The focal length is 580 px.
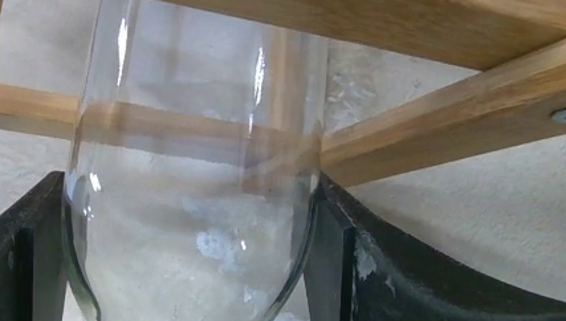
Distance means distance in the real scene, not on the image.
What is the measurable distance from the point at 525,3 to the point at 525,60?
0.013 meters

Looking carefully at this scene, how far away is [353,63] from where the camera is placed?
21.2cm

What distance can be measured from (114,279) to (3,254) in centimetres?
2.7

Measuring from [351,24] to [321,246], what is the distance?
4.7cm

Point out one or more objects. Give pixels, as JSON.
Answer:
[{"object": "clear glass wine bottle", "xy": [192, 195]}]

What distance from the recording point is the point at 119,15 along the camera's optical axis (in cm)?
10.8

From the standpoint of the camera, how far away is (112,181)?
0.350ft

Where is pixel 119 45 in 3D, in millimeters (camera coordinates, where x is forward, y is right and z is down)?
(107, -31, -22)

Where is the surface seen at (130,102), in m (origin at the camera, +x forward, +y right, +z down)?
(0.106, -0.029, -0.011)

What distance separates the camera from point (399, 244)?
10.2cm

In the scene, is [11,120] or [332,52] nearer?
[11,120]

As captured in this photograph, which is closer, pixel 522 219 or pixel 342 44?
pixel 522 219

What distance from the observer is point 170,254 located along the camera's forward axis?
11.0 centimetres

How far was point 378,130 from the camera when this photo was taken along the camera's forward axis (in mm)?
137

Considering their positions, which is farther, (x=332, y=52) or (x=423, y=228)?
(x=332, y=52)

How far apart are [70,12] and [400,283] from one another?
0.235m

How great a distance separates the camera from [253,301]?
116 millimetres

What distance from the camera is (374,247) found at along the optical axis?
0.096 metres
